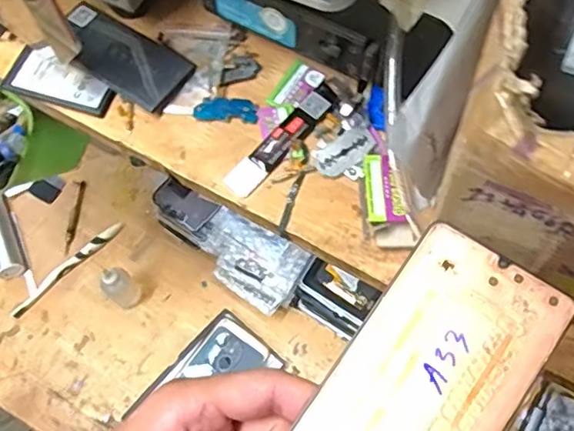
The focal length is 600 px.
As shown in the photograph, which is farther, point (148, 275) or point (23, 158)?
point (148, 275)

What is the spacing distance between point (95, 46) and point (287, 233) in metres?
0.200

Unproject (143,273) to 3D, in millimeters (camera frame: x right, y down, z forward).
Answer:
(-188, 76, 782)

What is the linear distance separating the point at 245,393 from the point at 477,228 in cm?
14.1

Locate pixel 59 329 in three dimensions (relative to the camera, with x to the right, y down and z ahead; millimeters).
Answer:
(-287, 143, 756)

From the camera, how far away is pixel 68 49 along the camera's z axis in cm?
39.6

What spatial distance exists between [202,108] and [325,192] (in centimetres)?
10.5

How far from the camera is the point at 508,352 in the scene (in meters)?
0.248

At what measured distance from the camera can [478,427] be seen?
0.795 ft

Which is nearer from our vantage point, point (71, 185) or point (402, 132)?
point (402, 132)

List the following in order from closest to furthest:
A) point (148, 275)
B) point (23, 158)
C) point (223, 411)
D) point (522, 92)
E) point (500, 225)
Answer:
point (522, 92) → point (223, 411) → point (500, 225) → point (23, 158) → point (148, 275)

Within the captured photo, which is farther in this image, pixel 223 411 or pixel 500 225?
pixel 500 225

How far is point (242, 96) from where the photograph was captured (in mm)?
422

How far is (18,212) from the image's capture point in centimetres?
81.5

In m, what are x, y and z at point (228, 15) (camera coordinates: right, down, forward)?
(-0.042, -0.144, 0.430)

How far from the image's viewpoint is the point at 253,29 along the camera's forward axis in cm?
44.4

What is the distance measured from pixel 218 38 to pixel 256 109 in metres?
0.066

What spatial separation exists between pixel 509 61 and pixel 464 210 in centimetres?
9.3

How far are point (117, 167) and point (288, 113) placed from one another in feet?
1.611

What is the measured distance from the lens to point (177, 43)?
434 millimetres

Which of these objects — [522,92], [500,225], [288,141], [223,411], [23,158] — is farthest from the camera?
[23,158]

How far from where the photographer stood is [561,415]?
2.231ft

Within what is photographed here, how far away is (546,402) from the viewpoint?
2.254ft
